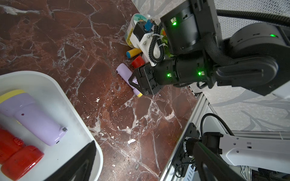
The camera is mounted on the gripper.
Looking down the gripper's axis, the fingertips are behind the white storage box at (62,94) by 12 cm.
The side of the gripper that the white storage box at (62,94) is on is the left.
